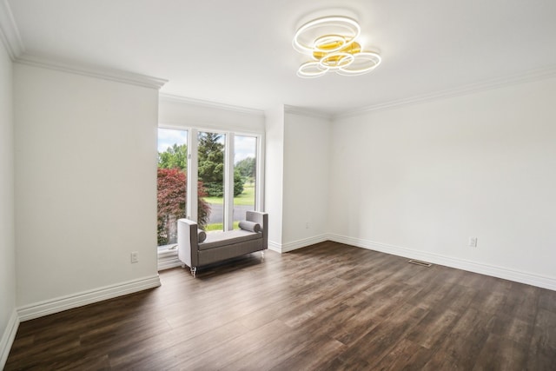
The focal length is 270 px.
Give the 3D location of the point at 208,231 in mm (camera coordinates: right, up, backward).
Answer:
(-1155, -770, -4496)

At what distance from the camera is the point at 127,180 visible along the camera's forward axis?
3.08 metres

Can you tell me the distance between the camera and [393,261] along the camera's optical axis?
4191 mm

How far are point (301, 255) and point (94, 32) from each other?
151 inches

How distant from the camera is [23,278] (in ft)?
8.36

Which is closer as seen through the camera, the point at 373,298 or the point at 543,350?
the point at 543,350

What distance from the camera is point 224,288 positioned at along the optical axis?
10.6 ft

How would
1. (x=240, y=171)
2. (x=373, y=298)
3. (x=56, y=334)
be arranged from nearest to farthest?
(x=56, y=334)
(x=373, y=298)
(x=240, y=171)

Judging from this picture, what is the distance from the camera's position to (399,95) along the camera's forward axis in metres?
4.02

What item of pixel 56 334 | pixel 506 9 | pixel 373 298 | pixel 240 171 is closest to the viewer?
pixel 506 9

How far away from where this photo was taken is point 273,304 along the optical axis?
2.82 meters

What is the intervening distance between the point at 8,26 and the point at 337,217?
5007mm

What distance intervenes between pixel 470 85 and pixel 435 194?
155cm

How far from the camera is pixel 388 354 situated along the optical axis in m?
2.05

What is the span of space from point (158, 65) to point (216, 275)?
2.64 meters

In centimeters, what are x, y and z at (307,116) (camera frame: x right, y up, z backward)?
(54, 128, -500)

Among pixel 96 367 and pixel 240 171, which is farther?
pixel 240 171

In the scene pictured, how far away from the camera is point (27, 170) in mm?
2543

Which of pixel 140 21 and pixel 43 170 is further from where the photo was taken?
pixel 43 170

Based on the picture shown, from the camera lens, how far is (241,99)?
4.19m

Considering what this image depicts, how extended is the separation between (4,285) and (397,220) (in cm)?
483

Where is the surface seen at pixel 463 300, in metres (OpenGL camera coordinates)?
(2.03, -1.26, -2.95)

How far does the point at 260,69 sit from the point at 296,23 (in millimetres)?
1003
